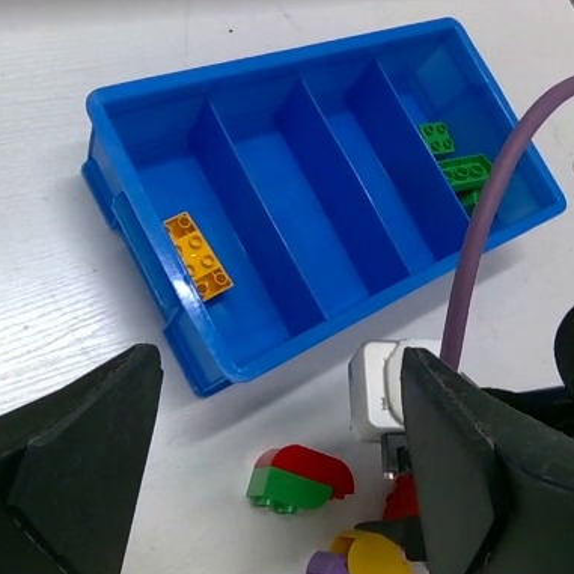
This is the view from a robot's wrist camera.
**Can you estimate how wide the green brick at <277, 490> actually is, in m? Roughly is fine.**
0.03 meters.

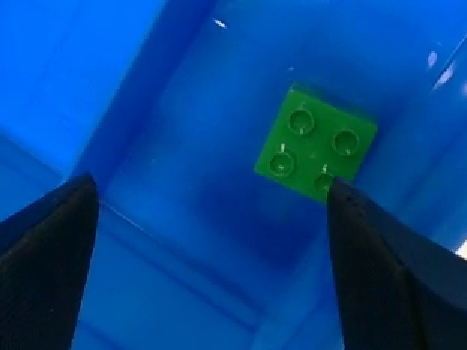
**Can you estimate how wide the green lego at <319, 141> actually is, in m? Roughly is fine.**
0.03 meters.

